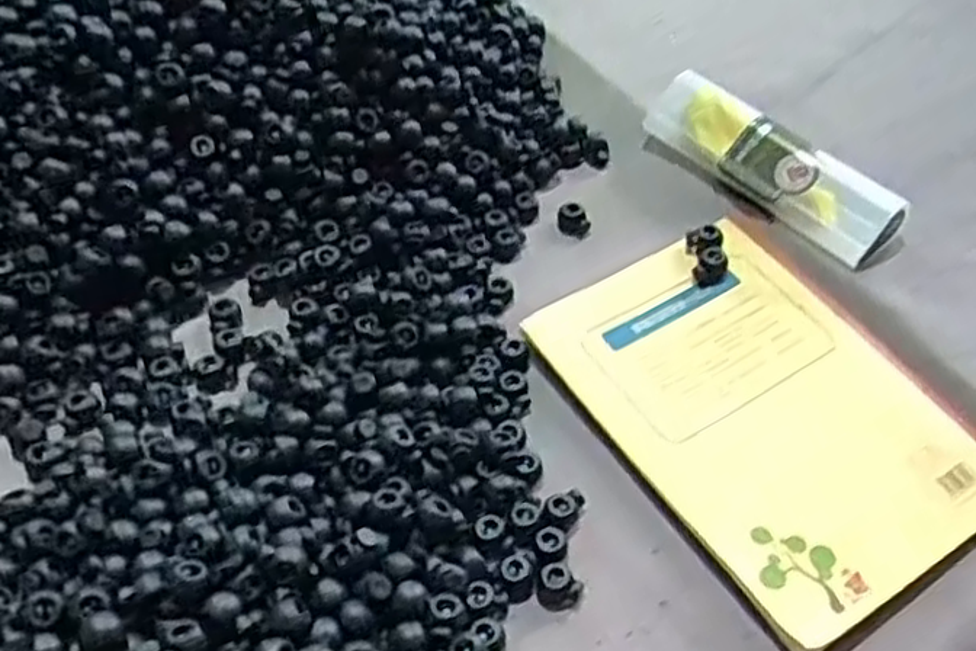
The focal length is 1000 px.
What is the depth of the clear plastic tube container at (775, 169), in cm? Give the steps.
Edges: (656, 98), (891, 240)
Physical size ~ 14.9 cm
Size in the image = sqrt((891 - 656)**2 + (240 - 98)**2) = 275 px
Distance from the camera = focal length * physical size / size in the image = 1000 * 14.9 / 275 = 54.2 cm
